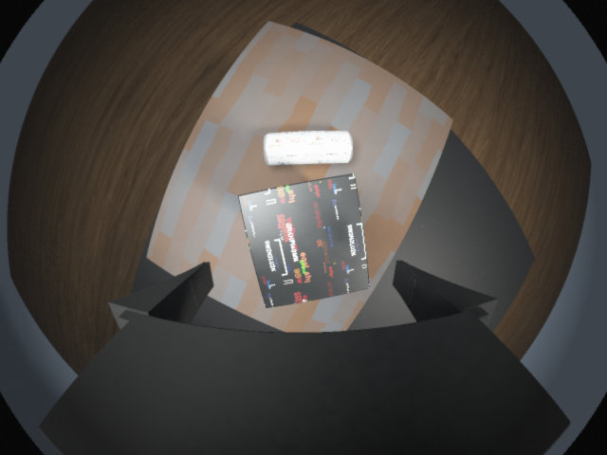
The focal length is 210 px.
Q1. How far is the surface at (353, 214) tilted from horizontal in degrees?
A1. 0 degrees

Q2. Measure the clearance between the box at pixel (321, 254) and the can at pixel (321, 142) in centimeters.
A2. 3cm

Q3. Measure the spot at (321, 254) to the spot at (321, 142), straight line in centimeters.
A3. 21cm

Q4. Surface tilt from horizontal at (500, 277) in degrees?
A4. 0 degrees

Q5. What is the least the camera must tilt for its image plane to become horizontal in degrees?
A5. 9 degrees

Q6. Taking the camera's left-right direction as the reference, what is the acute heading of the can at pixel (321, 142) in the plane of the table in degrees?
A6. 3 degrees

